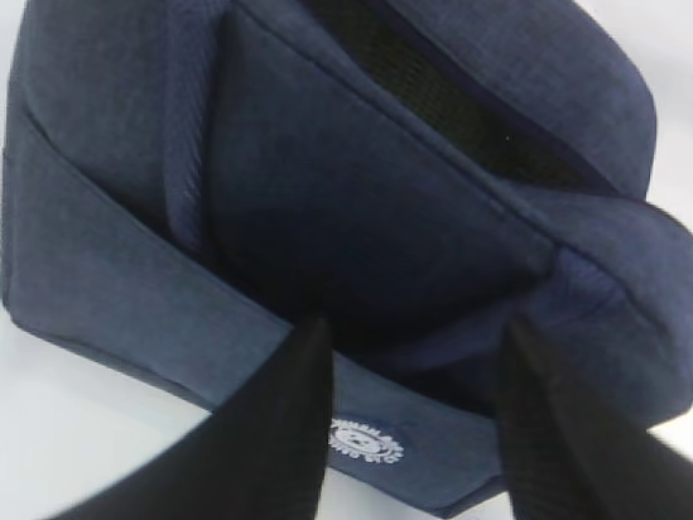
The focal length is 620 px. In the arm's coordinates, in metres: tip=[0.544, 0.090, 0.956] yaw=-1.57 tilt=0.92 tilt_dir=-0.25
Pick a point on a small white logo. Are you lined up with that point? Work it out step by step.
Small white logo: at (355, 438)
Spot straight below the gripper: (280, 462)
Offset right in the image: about 0.015 m
Offset up in the image: about 0.001 m
Image right, in the arm's axes = (cos(yaw), sin(yaw)) = (cos(-1.57), sin(-1.57)) = (0.001, -1.000)
Image up, in the arm's axes = (-sin(yaw), cos(yaw)) = (1.000, 0.001)
Move = offset right * image right + offset up * image up = 0.015 * (0.001, -1.000) + 0.001 * (1.000, 0.001) = (0.001, -0.015) m
Goal = tip + move = (0.544, 0.090) + (0.001, -0.015) = (0.545, 0.075) m
Distance to move = sqrt(0.001^2 + (-0.015)^2) = 0.015 m
Lined up (within 0.02 m)? 0.015 < 0.02, so yes
